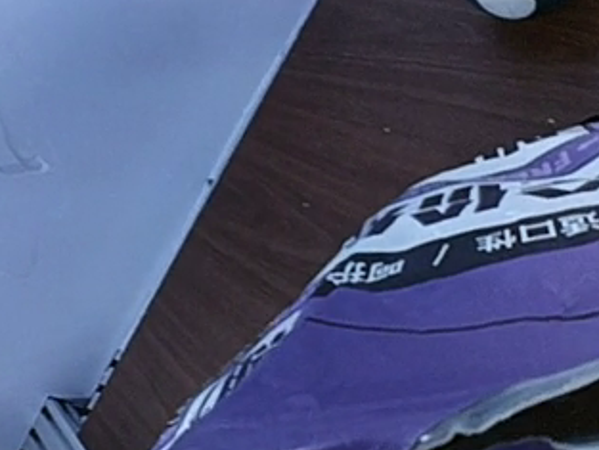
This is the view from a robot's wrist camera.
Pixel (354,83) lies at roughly 52.3 cm from the camera.
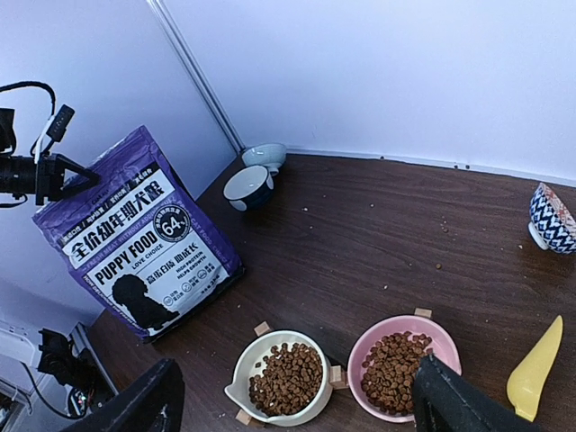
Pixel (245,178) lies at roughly 68.2 cm from the camera.
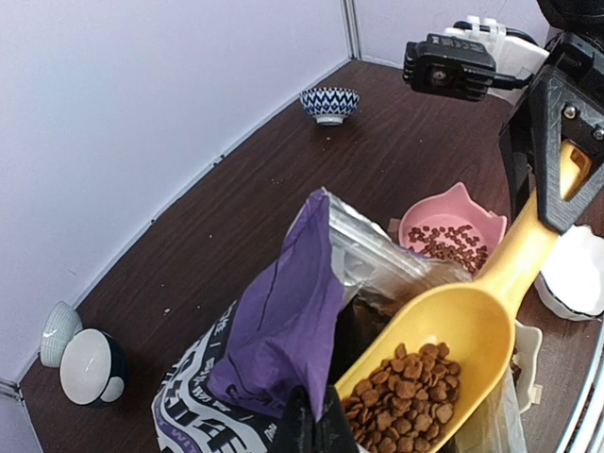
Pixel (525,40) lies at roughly 13.7 cm from the camera.
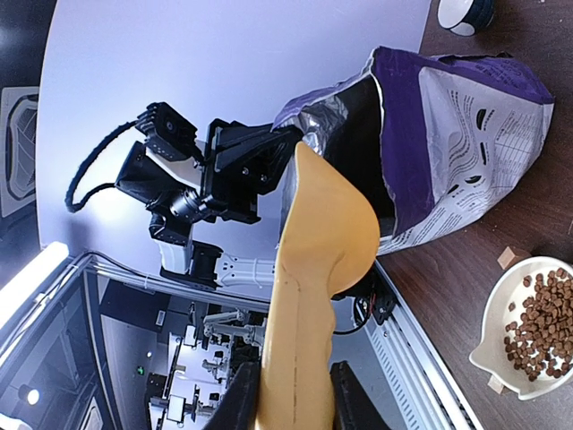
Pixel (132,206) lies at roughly 72.2 cm from the camera.
